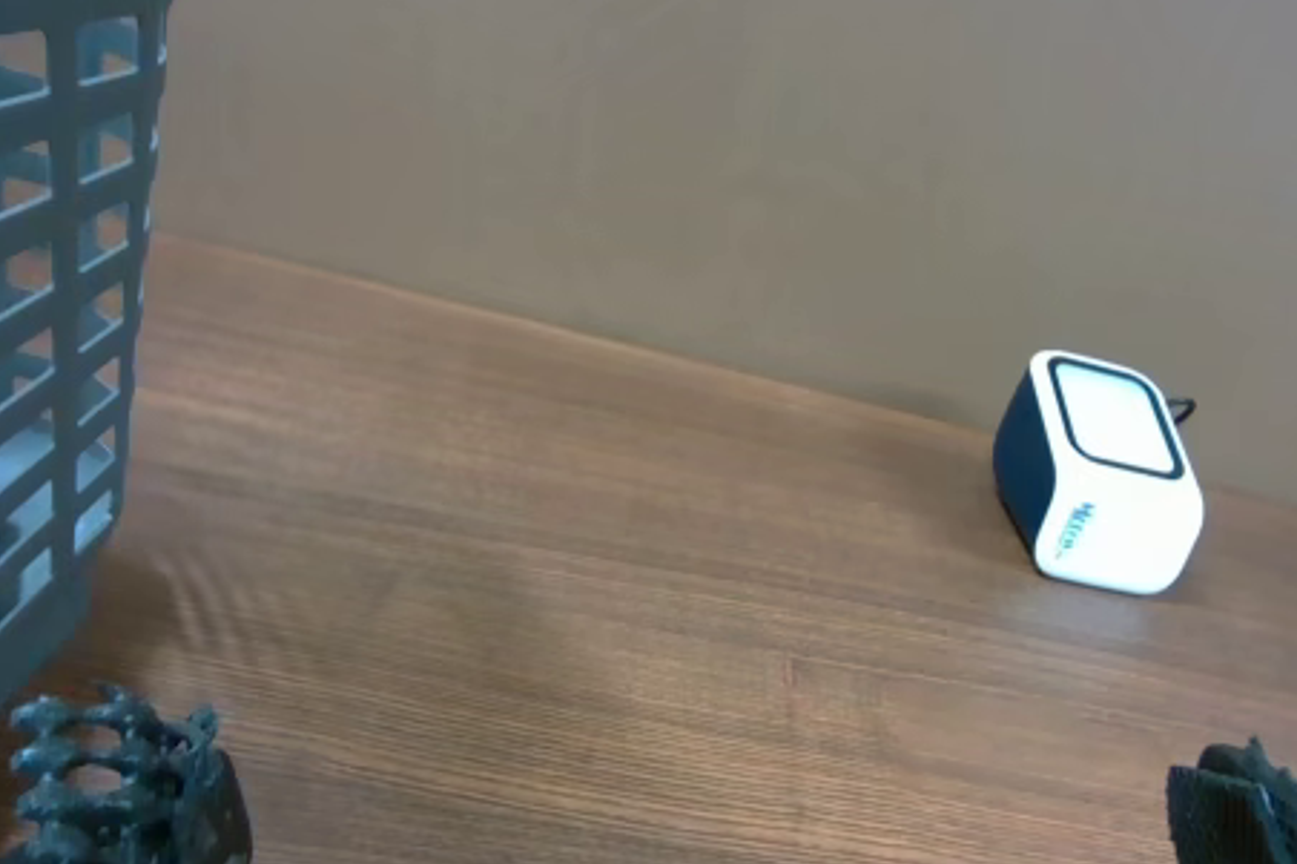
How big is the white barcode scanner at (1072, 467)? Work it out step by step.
Real span ≈ 11.6 cm
Edges: (993, 450), (1201, 496)
Apparent span = √((1201 - 993)² + (496 - 450)²) = 213 px
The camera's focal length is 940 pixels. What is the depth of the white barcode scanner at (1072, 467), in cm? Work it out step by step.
Distance from the camera = focal length · real span / apparent span = 940 · 11.6 / 213 = 51.2 cm
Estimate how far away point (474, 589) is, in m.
0.373
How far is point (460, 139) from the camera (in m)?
0.564
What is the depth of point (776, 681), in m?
0.376
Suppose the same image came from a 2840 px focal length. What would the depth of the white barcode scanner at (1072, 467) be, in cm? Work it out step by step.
Distance from the camera = focal length · real span / apparent span = 2840 · 11.6 / 213 = 154.7 cm
